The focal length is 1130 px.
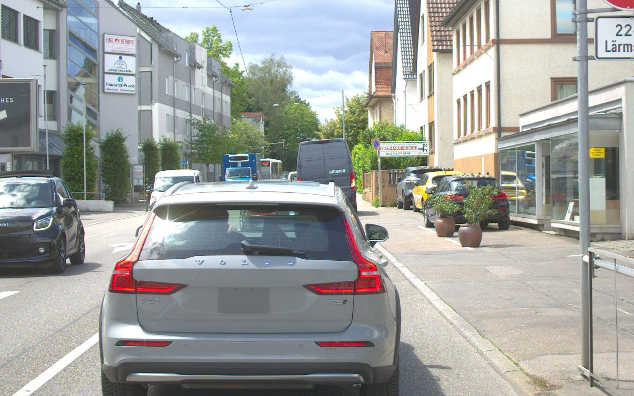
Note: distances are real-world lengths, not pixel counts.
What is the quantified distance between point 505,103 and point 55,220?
22039 millimetres

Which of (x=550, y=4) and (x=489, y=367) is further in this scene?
(x=550, y=4)

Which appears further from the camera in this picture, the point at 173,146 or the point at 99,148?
the point at 173,146

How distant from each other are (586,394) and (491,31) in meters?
32.9

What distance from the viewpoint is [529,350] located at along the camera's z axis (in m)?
9.72

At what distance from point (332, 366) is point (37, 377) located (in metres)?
3.26

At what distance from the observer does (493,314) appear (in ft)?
40.2

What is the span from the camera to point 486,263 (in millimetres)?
19149

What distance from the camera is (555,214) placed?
2686cm

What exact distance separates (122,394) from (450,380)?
2.82 meters

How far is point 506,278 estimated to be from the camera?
16.4m

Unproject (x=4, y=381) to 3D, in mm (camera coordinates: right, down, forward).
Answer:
(-2306, 1387, 8418)

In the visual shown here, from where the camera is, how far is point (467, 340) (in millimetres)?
10691

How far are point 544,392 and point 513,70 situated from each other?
30.1 metres

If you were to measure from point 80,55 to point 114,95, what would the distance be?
213 inches

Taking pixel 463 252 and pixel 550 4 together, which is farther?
pixel 550 4

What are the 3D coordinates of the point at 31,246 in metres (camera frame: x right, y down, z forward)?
(-4.43, 0.82, 17.71)

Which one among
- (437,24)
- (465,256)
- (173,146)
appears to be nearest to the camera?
(465,256)

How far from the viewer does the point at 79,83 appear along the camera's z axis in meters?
60.4

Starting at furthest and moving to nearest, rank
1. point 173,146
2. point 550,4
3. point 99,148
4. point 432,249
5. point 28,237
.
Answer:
point 173,146
point 99,148
point 550,4
point 432,249
point 28,237

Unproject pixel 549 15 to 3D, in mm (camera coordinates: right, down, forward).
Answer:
(7696, -5816, 37030)

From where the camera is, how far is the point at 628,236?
22116mm

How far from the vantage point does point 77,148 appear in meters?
51.8
